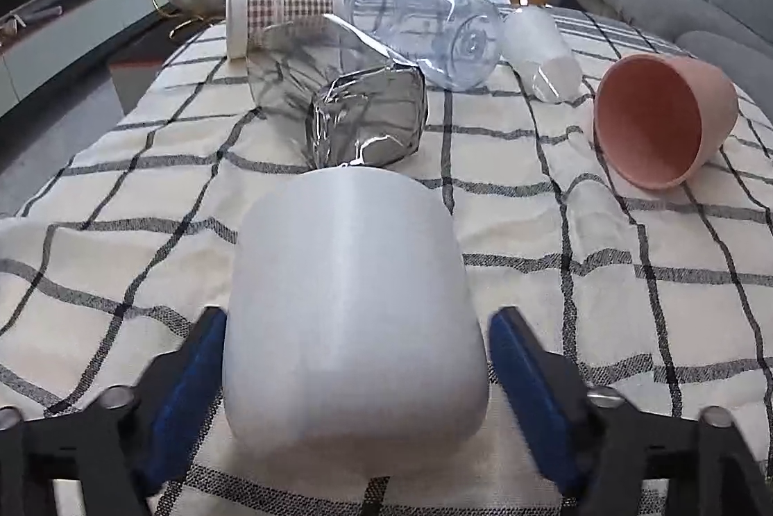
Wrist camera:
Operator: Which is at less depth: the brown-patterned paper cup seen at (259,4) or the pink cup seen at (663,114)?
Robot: The pink cup.
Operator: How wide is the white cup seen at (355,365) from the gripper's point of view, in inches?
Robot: Around 2.3 in.
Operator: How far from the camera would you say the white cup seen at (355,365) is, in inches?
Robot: Around 3.1 in.
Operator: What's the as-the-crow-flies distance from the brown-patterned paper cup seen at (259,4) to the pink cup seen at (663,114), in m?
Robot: Around 0.288 m.
